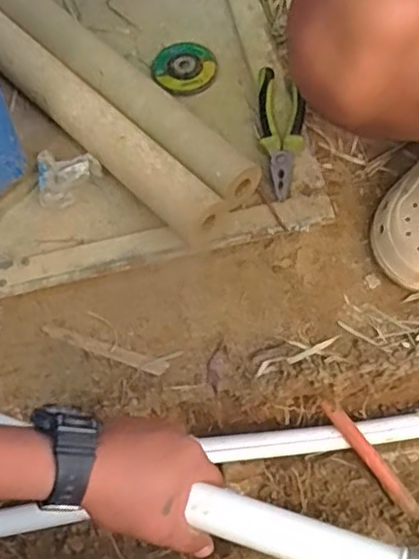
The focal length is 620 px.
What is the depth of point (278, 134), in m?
0.751
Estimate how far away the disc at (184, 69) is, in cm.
84.5
